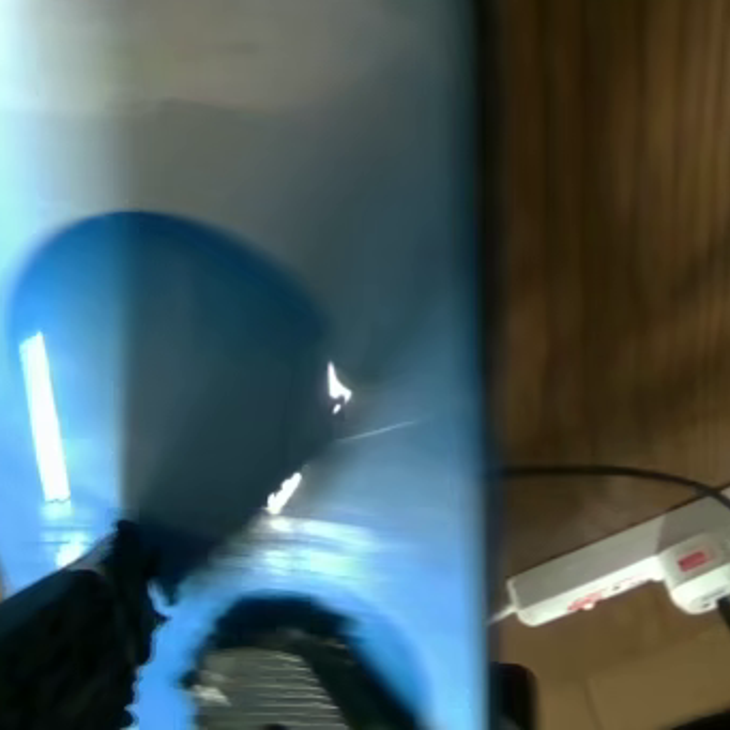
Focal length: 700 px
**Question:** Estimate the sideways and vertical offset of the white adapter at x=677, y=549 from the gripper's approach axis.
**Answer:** You'd move 14.6 cm right and 24.5 cm down.

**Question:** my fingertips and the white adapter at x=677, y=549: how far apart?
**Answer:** 39.8 cm in a straight line.

